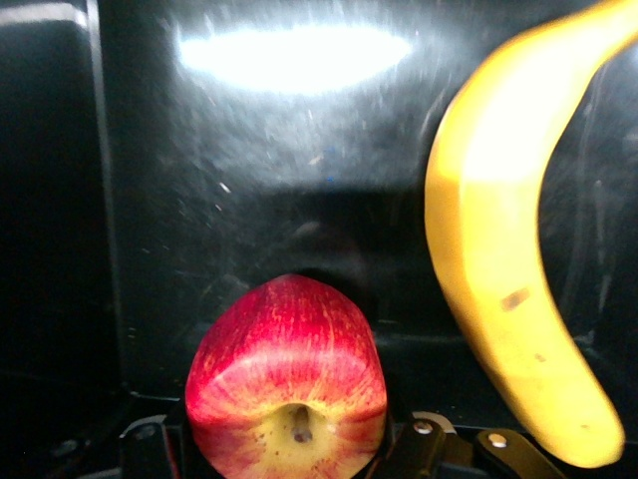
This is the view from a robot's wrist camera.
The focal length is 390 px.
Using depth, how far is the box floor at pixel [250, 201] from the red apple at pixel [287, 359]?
82mm
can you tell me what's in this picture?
a red and yellow apple and a yellow banana are lying in a shiny black bin, with parts of a gripper showing at the bottom edge.
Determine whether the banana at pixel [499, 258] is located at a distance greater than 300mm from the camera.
no
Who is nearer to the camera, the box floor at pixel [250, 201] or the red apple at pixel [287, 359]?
the red apple
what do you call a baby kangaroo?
a baby kangaroo is called a joey.
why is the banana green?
it's not green, it's yellow
